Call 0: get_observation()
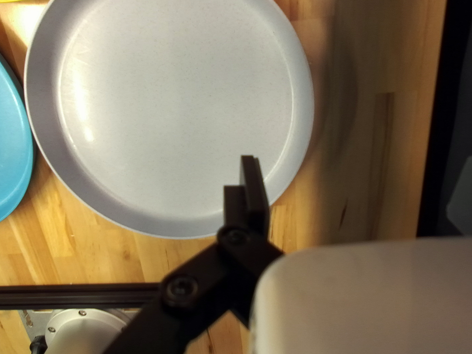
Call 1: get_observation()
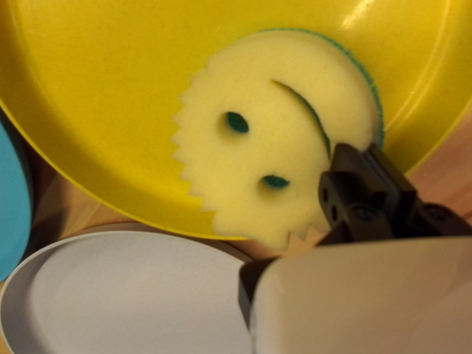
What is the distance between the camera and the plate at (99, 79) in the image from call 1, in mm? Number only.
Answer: 192
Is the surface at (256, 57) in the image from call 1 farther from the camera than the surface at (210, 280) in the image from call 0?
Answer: yep
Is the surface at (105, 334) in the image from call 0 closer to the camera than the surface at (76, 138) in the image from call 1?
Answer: nope
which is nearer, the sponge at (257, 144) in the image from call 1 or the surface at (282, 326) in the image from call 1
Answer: surface at (282, 326) in the image from call 1
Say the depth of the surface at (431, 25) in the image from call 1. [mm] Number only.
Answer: 177
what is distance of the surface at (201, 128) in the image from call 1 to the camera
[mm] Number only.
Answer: 171
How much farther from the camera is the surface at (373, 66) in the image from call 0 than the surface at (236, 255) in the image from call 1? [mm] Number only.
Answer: 60
